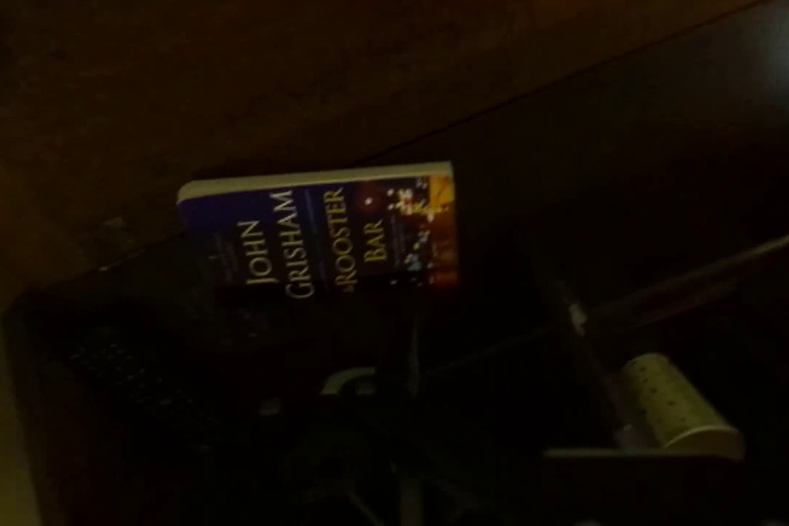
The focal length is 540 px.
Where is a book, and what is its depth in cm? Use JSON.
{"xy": [312, 234], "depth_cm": 39.8}
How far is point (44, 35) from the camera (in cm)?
33.5
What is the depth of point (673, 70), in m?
0.399
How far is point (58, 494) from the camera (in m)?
0.385
